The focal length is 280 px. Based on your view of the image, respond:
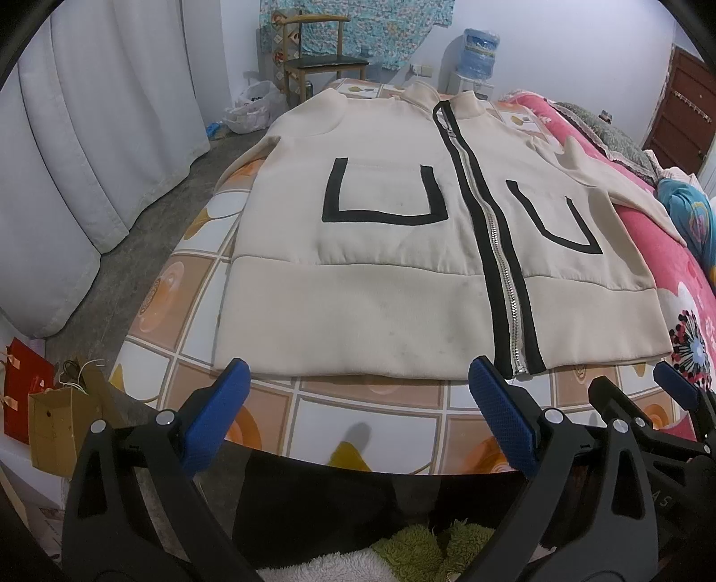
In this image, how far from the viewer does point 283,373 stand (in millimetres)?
163

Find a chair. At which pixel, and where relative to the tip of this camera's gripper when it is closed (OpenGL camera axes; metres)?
(322, 58), offset (-0.206, 1.336, -1.037)

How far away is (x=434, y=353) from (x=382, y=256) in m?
0.086

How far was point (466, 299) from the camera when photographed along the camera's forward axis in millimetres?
193

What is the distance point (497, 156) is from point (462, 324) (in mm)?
325

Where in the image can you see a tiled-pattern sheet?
[367, 417]

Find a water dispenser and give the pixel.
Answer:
[479, 49]

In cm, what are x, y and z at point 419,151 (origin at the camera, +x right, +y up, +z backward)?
(8.2, 18.3, -33.4)

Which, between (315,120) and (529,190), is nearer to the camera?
(529,190)

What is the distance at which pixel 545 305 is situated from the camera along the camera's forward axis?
192 millimetres

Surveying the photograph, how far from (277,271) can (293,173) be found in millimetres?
138

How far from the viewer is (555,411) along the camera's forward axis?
6.4 cm

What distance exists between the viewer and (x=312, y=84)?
1.564 metres

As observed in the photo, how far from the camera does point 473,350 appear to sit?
17.5 centimetres

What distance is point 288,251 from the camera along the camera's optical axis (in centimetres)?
21.3

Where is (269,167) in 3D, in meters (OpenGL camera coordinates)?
(-0.103, 0.137, -0.285)

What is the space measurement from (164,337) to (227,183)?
19.3cm

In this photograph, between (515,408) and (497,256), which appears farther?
(497,256)

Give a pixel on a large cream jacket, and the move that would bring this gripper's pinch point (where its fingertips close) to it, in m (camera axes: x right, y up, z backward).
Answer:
(394, 251), offset (0.029, 0.063, -0.088)

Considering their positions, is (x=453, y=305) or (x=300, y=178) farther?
(x=300, y=178)

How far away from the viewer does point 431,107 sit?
1.438ft
